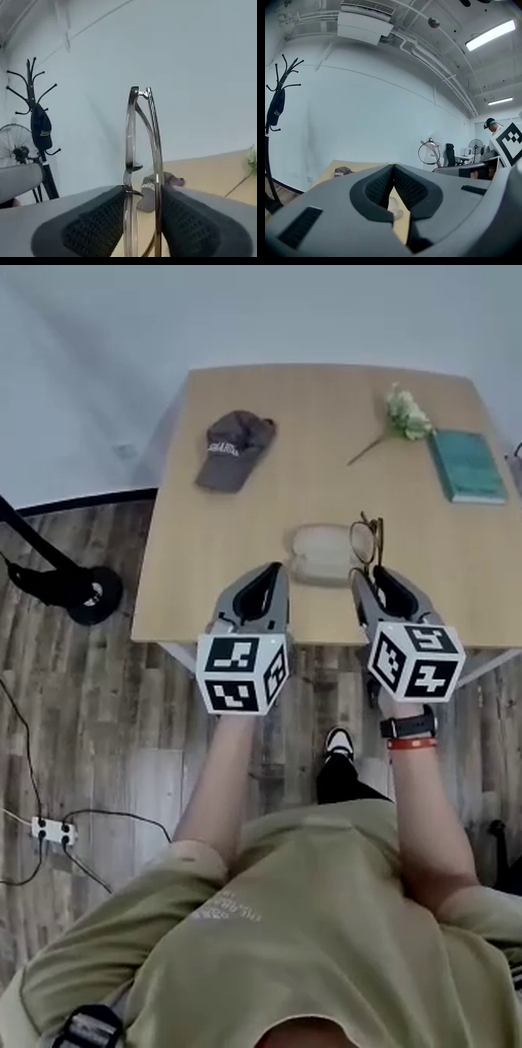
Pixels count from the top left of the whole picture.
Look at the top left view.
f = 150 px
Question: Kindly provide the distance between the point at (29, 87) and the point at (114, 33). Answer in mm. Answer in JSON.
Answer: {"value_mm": 983}

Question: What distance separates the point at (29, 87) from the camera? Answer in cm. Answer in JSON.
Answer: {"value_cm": 118.9}

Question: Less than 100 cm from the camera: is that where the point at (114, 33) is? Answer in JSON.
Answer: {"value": false}

